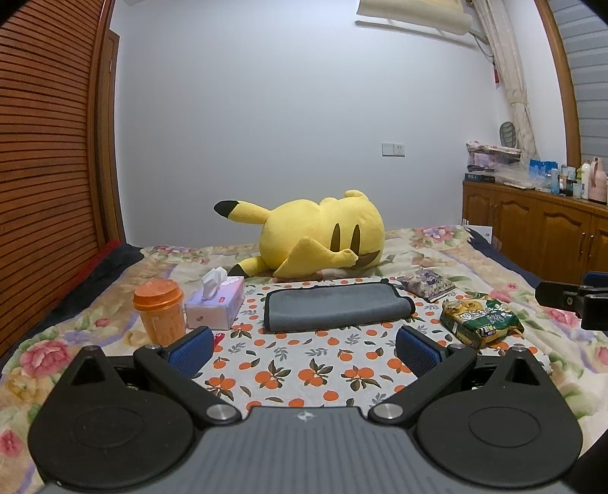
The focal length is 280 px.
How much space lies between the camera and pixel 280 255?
812mm

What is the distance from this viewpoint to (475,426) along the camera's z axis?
0.048 m

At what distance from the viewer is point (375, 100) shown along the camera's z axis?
1.689m

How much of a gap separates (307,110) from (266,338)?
5.421ft

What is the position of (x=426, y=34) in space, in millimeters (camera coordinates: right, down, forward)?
(938, -1785, 1506)

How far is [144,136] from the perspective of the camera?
1.627 meters

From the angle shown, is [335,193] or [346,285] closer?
[346,285]

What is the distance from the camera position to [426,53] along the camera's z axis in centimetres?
156.6

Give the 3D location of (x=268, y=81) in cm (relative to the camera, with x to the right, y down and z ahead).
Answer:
(-25.3, -121.9, 159.9)

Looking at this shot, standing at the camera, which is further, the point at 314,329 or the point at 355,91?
the point at 355,91

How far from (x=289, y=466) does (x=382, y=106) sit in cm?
208.0

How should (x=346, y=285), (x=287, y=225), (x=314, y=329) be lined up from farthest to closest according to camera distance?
(x=287, y=225) → (x=346, y=285) → (x=314, y=329)

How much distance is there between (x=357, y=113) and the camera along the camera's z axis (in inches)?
67.46

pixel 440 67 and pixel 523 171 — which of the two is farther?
pixel 440 67

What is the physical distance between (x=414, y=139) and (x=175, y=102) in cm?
170.9

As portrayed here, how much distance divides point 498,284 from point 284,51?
1.874 meters

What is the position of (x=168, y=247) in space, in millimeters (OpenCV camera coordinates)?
(-580, -68, 1089)

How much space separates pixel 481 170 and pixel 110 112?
271.3 centimetres

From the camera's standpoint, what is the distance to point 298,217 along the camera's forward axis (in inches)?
32.35

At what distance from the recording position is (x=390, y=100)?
169.1cm

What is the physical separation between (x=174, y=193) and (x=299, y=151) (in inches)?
36.02

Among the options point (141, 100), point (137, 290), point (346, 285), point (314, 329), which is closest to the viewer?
point (137, 290)

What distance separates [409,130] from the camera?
5.796 feet
